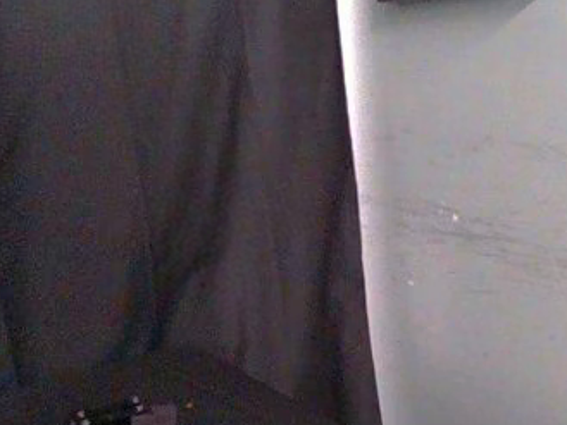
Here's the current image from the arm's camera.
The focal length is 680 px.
Query: delta depth the point at 178,102 vs the point at 545,0? A rough figure will do.
Result: about 18cm
Query: Which object, the point at 185,422 or the point at 443,153, has more distance to the camera?
Result: the point at 443,153
Query: What is the depth value of the point at 426,338? A rough figure will do.
Result: about 99cm
